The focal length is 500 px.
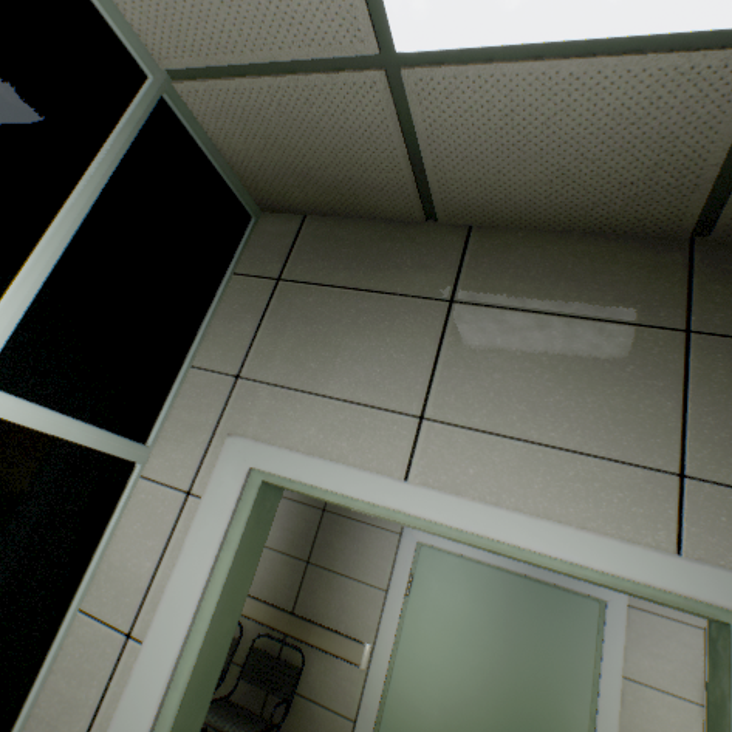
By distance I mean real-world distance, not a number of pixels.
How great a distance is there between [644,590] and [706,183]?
1247 mm

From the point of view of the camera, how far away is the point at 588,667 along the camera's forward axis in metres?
4.05

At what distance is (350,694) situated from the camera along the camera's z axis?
176 inches

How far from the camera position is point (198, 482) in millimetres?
1979

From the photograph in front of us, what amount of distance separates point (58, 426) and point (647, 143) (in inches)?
82.3

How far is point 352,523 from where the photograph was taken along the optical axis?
4986 millimetres

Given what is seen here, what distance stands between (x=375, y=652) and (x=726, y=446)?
3.82 meters

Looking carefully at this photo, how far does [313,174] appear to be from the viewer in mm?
2056

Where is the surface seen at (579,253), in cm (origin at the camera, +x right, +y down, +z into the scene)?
(83, -44, 189)

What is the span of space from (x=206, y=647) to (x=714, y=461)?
68.0 inches

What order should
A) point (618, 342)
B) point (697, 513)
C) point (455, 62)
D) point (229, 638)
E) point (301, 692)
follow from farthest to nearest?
point (301, 692) > point (229, 638) > point (618, 342) > point (697, 513) > point (455, 62)

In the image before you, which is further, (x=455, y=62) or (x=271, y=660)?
(x=271, y=660)

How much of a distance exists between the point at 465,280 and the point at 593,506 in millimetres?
926

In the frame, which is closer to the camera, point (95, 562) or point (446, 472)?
point (446, 472)

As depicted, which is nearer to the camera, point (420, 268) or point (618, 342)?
point (618, 342)

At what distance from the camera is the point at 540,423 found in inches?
67.0

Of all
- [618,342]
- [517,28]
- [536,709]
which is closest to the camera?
[517,28]

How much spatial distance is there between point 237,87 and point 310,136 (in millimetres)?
312

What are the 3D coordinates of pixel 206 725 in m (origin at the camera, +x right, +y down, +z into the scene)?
(-1.40, 3.12, 4.70)

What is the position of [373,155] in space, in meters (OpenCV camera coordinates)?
(0.03, -0.82, 1.84)

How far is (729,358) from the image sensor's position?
161 centimetres

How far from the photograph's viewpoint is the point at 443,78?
1438mm

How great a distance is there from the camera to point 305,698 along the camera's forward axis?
14.9ft
